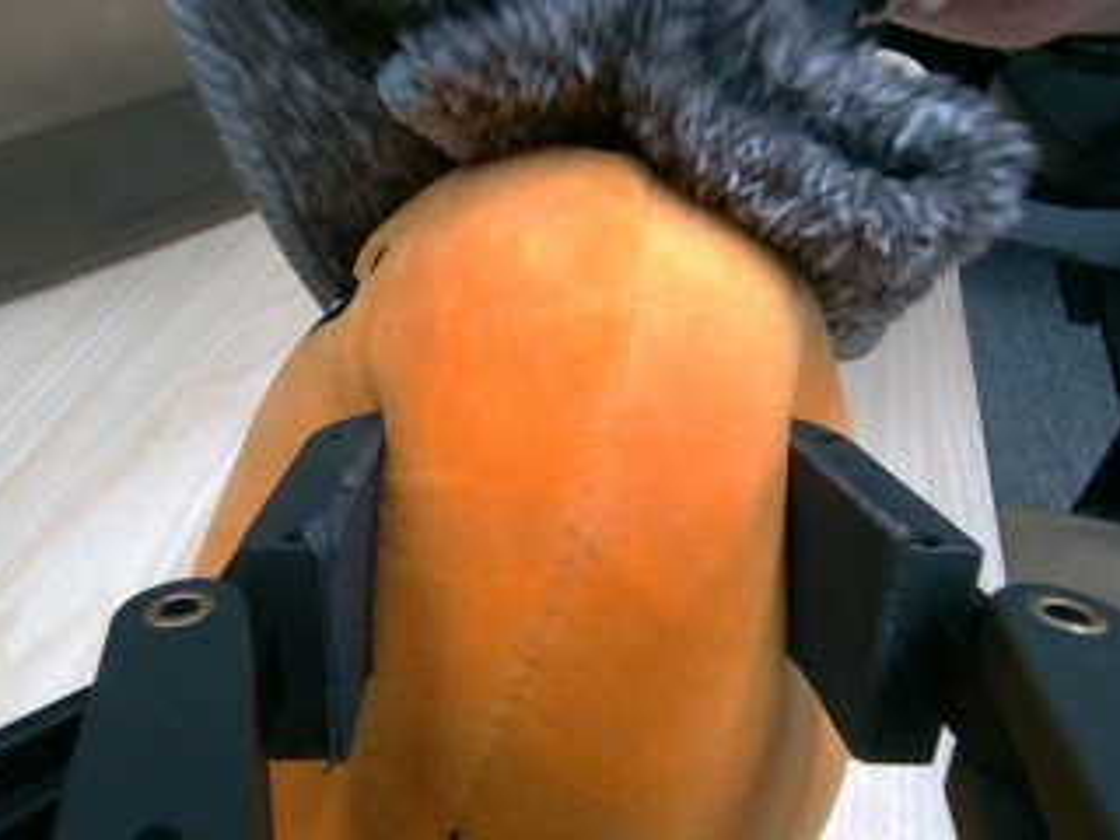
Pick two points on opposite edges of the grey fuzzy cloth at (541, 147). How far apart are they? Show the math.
Real size ≈ 11.4 cm
Opposite edges: (214, 112), (1017, 199)
Apparent size = √((1017 − 214)² + (199 − 112)²) = 808 px
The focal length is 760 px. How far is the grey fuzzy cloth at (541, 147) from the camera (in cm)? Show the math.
Distance from the camera = focal length × real size ÷ apparent size = 760 × 11.4 ÷ 808 = 10.7 cm
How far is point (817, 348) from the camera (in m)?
0.094
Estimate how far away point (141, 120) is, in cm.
26.6
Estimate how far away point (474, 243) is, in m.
0.088
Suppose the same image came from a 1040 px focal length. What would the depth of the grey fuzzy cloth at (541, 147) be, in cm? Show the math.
Distance from the camera = focal length × real size ÷ apparent size = 1040 × 11.4 ÷ 808 = 14.7 cm
